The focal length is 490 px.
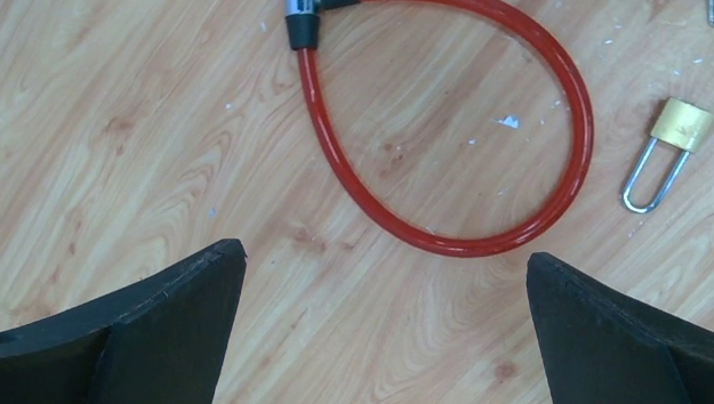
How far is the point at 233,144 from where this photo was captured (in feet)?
1.25

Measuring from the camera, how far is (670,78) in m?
0.30

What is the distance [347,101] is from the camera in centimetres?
35.4

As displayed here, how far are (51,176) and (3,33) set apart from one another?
12.7 centimetres

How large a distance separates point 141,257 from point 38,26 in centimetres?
21.0

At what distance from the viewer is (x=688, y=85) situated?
11.58 inches

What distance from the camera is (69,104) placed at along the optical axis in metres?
0.42

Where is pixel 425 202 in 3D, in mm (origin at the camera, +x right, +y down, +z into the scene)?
(49, 0, 345)

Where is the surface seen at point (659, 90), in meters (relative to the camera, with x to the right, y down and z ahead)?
(0.192, -0.071, 0.299)

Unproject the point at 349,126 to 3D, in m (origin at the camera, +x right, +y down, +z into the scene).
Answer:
(-0.005, -0.055, 0.355)

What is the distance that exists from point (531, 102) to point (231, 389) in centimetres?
31.6

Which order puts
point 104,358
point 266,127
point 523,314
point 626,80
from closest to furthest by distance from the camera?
point 104,358 < point 626,80 < point 523,314 < point 266,127

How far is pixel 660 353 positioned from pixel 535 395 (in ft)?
0.97

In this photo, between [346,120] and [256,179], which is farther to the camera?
[256,179]

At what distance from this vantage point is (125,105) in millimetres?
403

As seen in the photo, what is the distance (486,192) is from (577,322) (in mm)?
234

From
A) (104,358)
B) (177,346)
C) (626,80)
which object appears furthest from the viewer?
(626,80)

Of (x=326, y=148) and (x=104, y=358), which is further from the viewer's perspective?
(x=326, y=148)

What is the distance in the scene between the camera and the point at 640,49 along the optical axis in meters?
0.30

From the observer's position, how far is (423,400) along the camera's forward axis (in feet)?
1.18

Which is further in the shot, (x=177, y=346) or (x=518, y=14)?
(x=518, y=14)

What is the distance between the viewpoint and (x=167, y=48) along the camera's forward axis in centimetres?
38.8

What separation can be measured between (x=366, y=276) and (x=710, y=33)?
0.27 m
